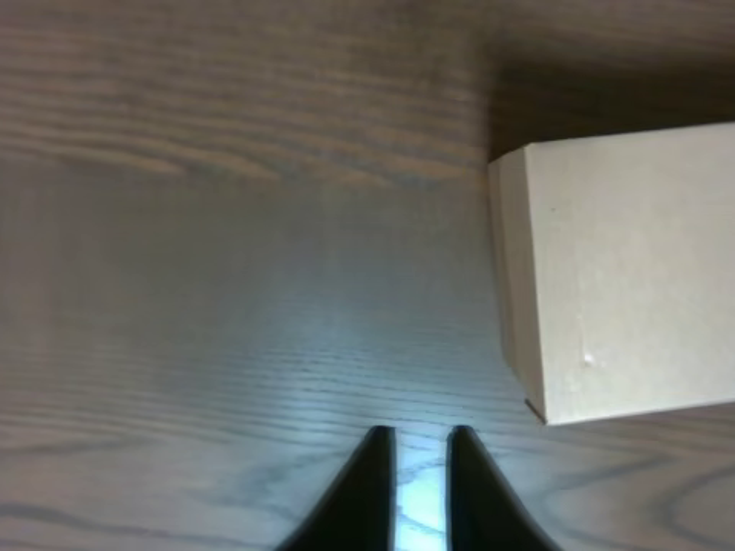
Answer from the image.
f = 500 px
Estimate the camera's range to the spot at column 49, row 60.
32.2 cm.
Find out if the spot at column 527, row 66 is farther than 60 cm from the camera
No.
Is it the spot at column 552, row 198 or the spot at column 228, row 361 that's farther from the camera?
The spot at column 228, row 361.
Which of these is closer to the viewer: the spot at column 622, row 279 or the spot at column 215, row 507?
The spot at column 622, row 279.
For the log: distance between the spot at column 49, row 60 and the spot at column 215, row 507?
30.7 cm.
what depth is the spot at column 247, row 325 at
33.7 cm.
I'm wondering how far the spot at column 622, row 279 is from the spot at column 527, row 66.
16.2 cm.
